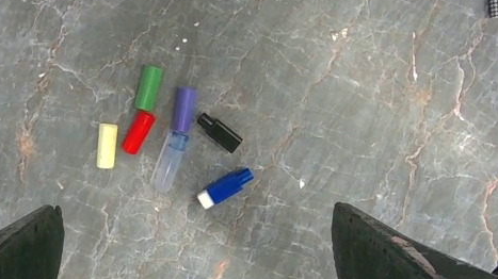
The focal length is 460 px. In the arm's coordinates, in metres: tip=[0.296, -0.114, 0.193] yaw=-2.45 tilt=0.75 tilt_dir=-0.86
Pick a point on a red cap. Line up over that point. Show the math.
Red cap: pixel (145, 119)
Where the gripper would land: (201, 148)
Gap right in the picture ≈ -0.038 m
Gap up in the picture ≈ 0.021 m
Picture right, in the arm's axes = (cos(yaw), sin(yaw)) = (cos(-2.45), sin(-2.45)) = (-0.770, -0.638)
Picture up, in the arm's axes = (-sin(yaw), cos(yaw)) = (0.638, -0.770)
Move = gap right × picture right + gap up × picture up = -0.038 × (-0.770, -0.638) + 0.021 × (0.638, -0.770) = (0.043, 0.008) m
New position = tip + move = (0.296, -0.114) + (0.043, 0.008) = (0.339, -0.106) m
Length of the move = √(0.043² + 0.008²) = 0.044 m
Already lined up (within 0.02 m)? 0.044 ≥ 0.02, so no
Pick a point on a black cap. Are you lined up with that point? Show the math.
Black cap: pixel (214, 127)
Where the gripper would land: (201, 148)
Gap right in the picture ≈ 0.009 m
Gap up in the picture ≈ 0.016 m
Picture right, in the arm's axes = (cos(yaw), sin(yaw)) = (cos(-2.45), sin(-2.45)) = (-0.770, -0.638)
Picture up, in the arm's axes = (-sin(yaw), cos(yaw)) = (0.638, -0.770)
Move = gap right × picture right + gap up × picture up = 0.009 × (-0.770, -0.638) + 0.016 × (0.638, -0.770) = (0.003, -0.018) m
New position = tip + move = (0.296, -0.114) + (0.003, -0.018) = (0.299, -0.132) m
Length of the move = √(0.003² + (-0.018)²) = 0.018 m
Lined up (within 0.02 m)? 0.018 < 0.02, so yes
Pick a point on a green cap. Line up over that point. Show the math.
Green cap: pixel (151, 77)
Where the gripper would land: (201, 148)
Gap right in the picture ≈ -0.033 m
Gap up in the picture ≈ 0.049 m
Picture right, in the arm's axes = (cos(yaw), sin(yaw)) = (cos(-2.45), sin(-2.45)) = (-0.770, -0.638)
Picture up, in the arm's axes = (-sin(yaw), cos(yaw)) = (0.638, -0.770)
Move = gap right × picture right + gap up × picture up = -0.033 × (-0.770, -0.638) + 0.049 × (0.638, -0.770) = (0.057, -0.017) m
New position = tip + move = (0.296, -0.114) + (0.057, -0.017) = (0.353, -0.131) m
Length of the move = √(0.057² + (-0.017)²) = 0.059 m
Already lined up (within 0.02 m)? 0.059 ≥ 0.02, so no
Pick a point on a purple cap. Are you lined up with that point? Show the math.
Purple cap: pixel (186, 93)
Where the gripper would land: (201, 148)
Gap right in the picture ≈ -0.011 m
Gap up in the picture ≈ 0.039 m
Picture right, in the arm's axes = (cos(yaw), sin(yaw)) = (cos(-2.45), sin(-2.45)) = (-0.770, -0.638)
Picture up, in the arm's axes = (-sin(yaw), cos(yaw)) = (0.638, -0.770)
Move = gap right × picture right + gap up × picture up = -0.011 × (-0.770, -0.638) + 0.039 × (0.638, -0.770) = (0.033, -0.023) m
New position = tip + move = (0.296, -0.114) + (0.033, -0.023) = (0.329, -0.137) m
Length of the move = √(0.033² + (-0.023)²) = 0.040 m
Lined up (within 0.02 m)? 0.040 ≥ 0.02, so no
